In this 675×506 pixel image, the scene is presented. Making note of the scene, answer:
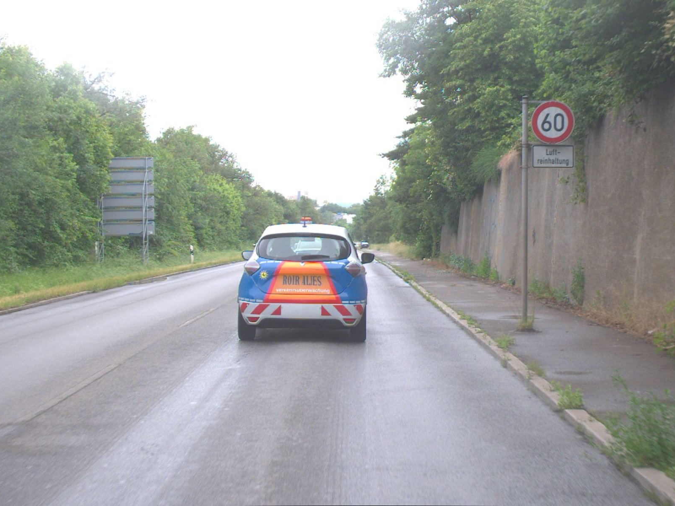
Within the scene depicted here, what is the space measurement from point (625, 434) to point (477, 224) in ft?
137

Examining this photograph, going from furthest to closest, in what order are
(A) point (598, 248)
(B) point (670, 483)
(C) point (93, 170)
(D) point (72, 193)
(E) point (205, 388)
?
(C) point (93, 170)
(D) point (72, 193)
(A) point (598, 248)
(E) point (205, 388)
(B) point (670, 483)

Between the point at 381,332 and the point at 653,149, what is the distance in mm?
4620

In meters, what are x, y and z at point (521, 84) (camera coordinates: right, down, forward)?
(5.25, -4.80, 41.18)

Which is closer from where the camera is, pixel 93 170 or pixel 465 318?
pixel 465 318

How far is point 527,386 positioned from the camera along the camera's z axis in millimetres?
14091

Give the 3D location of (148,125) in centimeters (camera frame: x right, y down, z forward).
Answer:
(-960, -641, 7356)

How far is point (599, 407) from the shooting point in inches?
464

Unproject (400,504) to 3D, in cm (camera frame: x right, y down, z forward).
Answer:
(34, 138, 795)

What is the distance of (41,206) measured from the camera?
158 feet

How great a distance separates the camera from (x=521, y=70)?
1622 inches

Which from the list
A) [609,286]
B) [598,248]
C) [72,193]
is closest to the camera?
[609,286]

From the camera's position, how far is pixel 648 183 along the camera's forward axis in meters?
20.4

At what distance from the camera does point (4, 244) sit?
45.5m

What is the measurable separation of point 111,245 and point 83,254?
6121 millimetres

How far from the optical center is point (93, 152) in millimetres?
57129

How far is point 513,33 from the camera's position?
4196 cm

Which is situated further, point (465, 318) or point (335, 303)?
point (465, 318)

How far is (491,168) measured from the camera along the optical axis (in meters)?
42.1

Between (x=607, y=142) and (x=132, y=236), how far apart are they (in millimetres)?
45905

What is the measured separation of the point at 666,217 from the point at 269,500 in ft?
39.8

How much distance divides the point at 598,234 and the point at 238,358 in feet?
32.9

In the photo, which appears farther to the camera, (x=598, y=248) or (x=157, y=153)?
(x=157, y=153)
